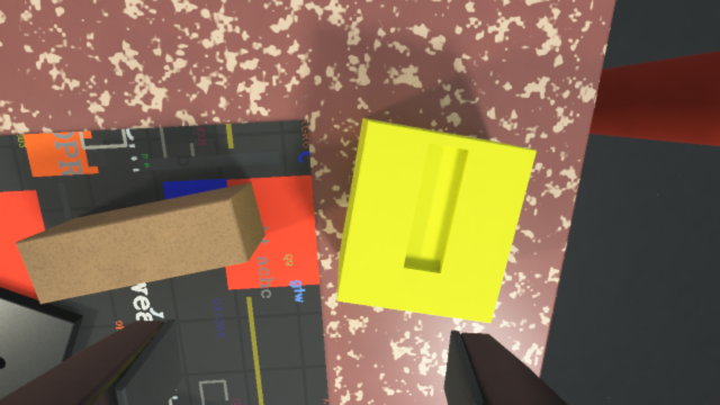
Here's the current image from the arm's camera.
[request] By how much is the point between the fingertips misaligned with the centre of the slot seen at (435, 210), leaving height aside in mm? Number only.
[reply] 51
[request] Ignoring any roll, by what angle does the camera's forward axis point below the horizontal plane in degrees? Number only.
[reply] 77
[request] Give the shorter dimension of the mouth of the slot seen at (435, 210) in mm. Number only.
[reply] 18
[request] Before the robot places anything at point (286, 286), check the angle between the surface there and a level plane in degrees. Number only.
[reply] 0
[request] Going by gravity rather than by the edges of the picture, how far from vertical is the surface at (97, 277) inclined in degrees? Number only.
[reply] 90
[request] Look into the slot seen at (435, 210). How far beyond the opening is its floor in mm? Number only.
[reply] 6
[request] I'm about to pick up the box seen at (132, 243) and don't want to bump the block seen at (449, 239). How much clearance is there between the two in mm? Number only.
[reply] 46
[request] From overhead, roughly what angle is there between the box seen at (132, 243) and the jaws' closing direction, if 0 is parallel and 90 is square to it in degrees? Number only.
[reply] 13
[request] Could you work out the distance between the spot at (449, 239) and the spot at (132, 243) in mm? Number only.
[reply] 151
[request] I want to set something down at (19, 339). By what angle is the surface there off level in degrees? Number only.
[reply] 0
